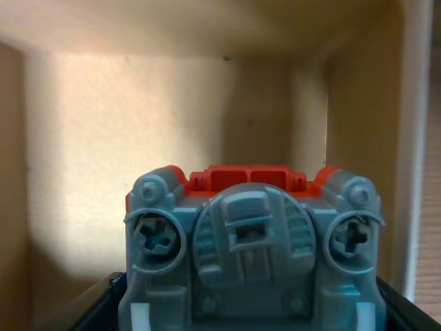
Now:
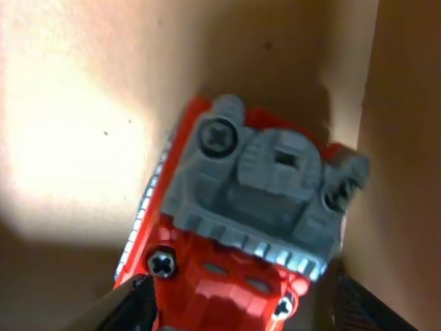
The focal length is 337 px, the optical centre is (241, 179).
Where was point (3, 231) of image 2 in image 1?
[56, 271]
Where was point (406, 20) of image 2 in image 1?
[341, 104]
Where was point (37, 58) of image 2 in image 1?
[87, 143]
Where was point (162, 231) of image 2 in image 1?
moved
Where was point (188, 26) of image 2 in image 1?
[192, 115]
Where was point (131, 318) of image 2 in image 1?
on the gripper
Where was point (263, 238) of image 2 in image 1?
moved
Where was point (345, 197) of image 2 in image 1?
moved
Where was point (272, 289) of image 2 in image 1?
moved
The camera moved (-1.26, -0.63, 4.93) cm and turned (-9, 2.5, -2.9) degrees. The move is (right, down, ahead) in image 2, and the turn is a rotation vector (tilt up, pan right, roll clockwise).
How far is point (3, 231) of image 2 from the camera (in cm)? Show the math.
In image 1: (56, 271)
Lens distortion: small
Without the rotation = (56, 271) rotated by (9, -2.5, 2.9) degrees = (39, 208)
Disparity in x = 39 - 3 = 36 px
Pixels from centre = 39 - 241 = -202 px
Depth = (focal length × move right - pixels from centre × move ahead) / disparity = (337 × (-1.26) - (-202) × 4.93) / 36 = (-424.62 - (-995.86)) / 36 = 571.24 / 36 = 15.9 cm
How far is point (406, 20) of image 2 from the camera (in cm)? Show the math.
In image 1: (341, 104)
Lens distortion: small
Without the rotation = (341, 104) rotated by (9, -2.5, 2.9) degrees = (335, 52)
Disparity in x = 335 - 406 = -71 px
Pixels from centre = 335 - 241 = 94 px
Depth = (focal length × move right - pixels from centre × move ahead) / disparity = (337 × (-1.26) - 94 × 4.93) / (-71) = (-424.62 - 463.42) / (-71) = -888.04 / (-71) = 12.5 cm
